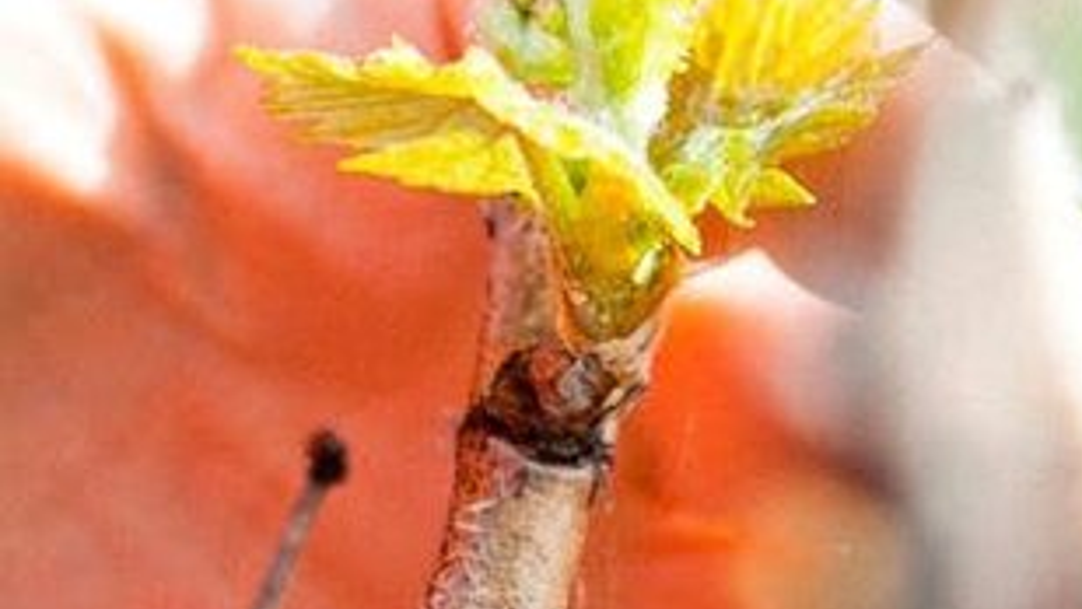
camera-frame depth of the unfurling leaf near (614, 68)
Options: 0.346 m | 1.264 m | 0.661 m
0.346 m

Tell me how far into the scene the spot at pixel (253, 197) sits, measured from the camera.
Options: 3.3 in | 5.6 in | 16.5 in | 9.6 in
16.5 in

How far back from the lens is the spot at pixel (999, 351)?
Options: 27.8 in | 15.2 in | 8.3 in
15.2 in

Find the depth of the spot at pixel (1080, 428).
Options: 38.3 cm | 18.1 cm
38.3 cm

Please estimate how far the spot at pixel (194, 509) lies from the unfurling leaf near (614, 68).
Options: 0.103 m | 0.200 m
0.103 m

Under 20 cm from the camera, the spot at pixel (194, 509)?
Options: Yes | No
No

